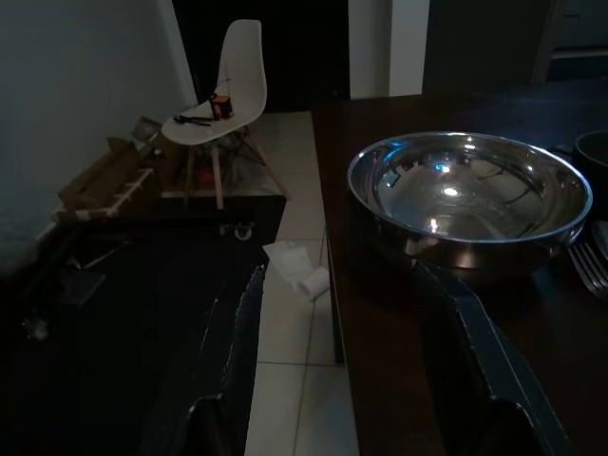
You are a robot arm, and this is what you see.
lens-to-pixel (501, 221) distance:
33.6 cm.
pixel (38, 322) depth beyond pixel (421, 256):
80.7 cm.
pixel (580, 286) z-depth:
30.5 cm.
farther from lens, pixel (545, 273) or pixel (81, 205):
Pixel (81, 205).
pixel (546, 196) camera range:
32.6 cm.
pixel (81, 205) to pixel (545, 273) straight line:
150.8 cm.
